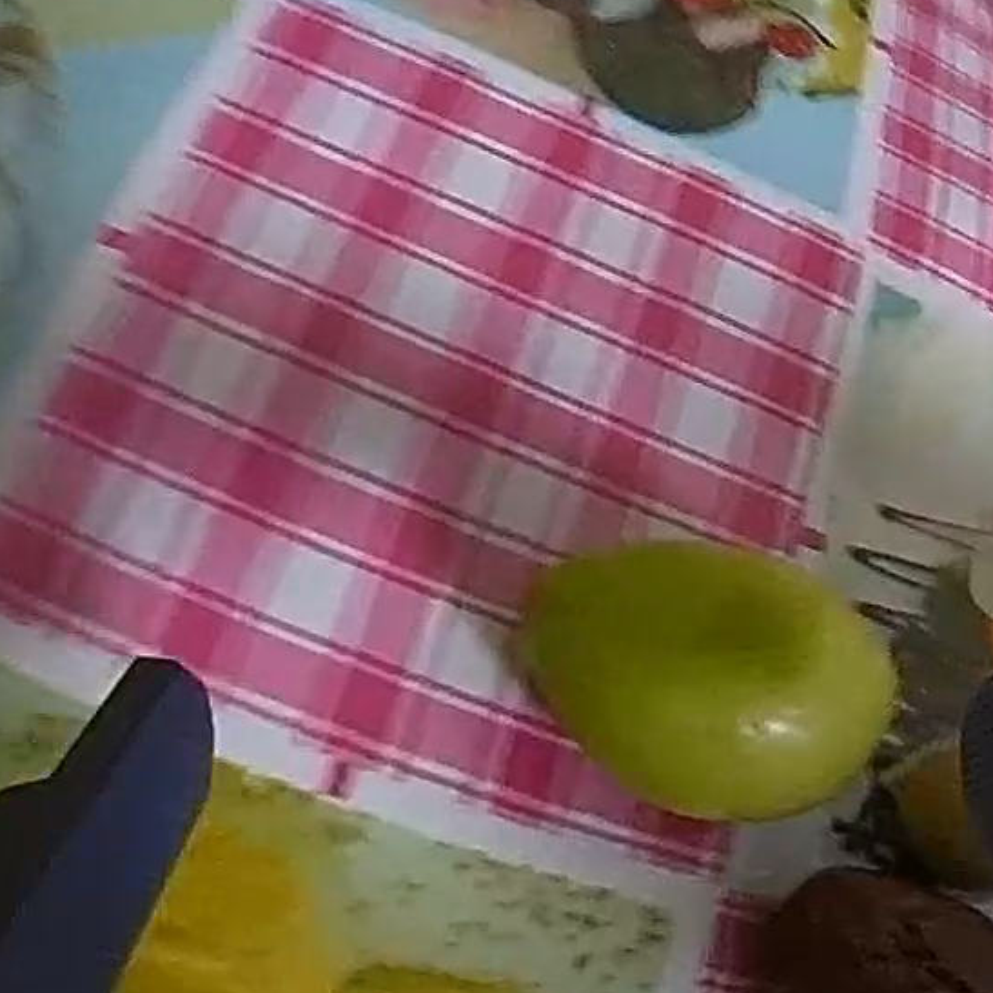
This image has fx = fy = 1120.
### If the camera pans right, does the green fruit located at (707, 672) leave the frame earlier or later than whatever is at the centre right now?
later

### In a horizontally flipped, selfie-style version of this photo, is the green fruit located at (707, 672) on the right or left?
left

